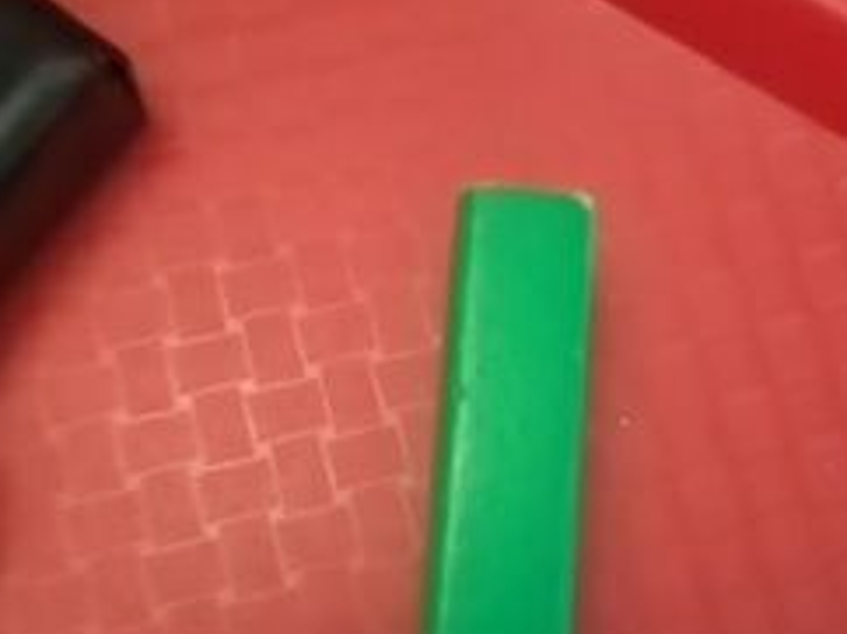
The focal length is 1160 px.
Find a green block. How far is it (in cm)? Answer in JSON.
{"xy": [505, 478], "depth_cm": 12.7}
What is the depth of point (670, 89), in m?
0.160
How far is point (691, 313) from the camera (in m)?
0.155
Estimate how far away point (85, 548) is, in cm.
14.2
